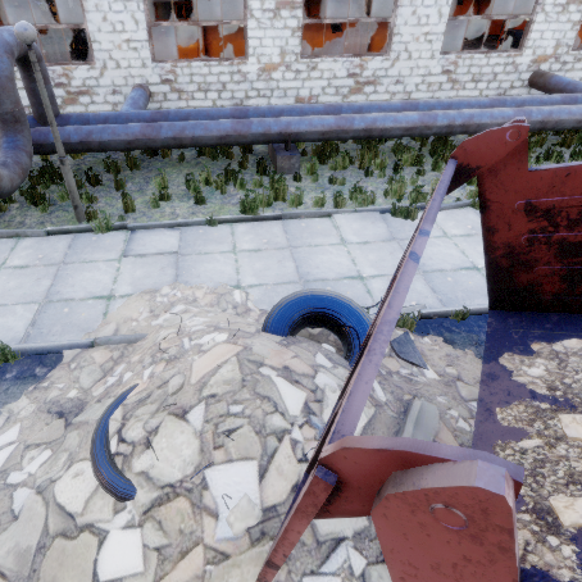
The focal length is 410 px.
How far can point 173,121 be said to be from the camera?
31.1ft

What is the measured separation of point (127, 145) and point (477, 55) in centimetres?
1148

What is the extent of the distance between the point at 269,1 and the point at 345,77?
3220mm

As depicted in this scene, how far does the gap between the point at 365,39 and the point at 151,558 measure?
16671 mm

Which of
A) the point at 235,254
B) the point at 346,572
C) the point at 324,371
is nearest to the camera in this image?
the point at 346,572

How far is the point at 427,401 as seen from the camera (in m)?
4.66

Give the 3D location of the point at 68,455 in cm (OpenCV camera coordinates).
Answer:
(-212, 155, 386)

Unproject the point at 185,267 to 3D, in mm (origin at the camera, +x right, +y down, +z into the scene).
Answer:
(-1813, -422, 6828)

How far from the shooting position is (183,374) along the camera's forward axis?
3892 mm

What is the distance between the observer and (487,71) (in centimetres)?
1357

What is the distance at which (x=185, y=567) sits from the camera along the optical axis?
3.15 m

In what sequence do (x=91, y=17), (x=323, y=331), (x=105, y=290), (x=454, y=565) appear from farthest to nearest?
(x=91, y=17)
(x=105, y=290)
(x=323, y=331)
(x=454, y=565)

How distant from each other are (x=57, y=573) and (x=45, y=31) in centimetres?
2887

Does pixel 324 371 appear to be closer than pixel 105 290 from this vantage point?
Yes

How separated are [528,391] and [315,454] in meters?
1.87

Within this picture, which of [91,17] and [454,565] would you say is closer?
[454,565]

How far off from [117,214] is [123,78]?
20.1 ft

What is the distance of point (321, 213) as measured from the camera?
27.0 feet

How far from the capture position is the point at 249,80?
40.3 ft

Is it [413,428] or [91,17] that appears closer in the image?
[413,428]

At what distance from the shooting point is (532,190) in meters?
3.37

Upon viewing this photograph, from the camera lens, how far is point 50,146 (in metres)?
8.35

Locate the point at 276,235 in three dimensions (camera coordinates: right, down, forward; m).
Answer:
(-0.30, -1.08, 7.71)
